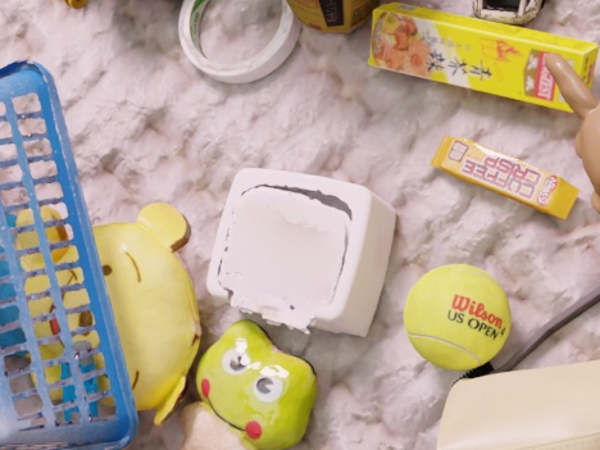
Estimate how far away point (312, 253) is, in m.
0.716
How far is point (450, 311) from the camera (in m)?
0.690
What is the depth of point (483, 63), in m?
0.752
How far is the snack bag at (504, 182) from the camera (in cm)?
75.5
